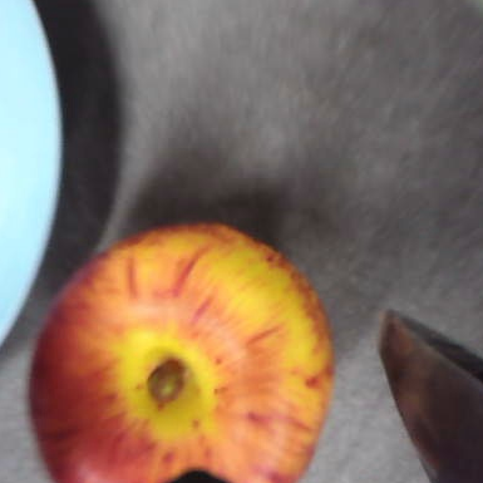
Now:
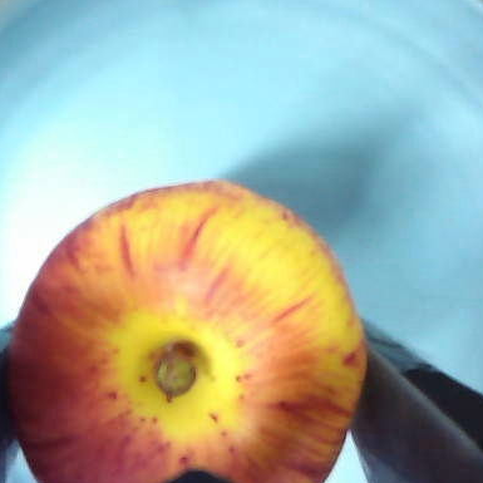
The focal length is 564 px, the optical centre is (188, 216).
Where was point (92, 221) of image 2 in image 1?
moved
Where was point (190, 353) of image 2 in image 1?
moved
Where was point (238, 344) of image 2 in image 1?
moved
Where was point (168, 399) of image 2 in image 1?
moved
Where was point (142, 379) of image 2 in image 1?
moved
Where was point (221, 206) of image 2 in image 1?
moved
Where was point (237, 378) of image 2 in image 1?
moved
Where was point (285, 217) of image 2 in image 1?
moved
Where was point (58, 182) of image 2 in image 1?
out of view
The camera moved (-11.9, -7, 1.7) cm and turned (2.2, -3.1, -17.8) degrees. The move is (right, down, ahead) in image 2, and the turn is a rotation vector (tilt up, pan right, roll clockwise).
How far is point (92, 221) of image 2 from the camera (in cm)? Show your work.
In image 1: it moved, so can't triangulate
Estimated depth ≈ 10.5 cm
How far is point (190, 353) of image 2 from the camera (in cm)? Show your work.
In image 1: it moved, so can't triangulate
Estimated depth ≈ 9.8 cm
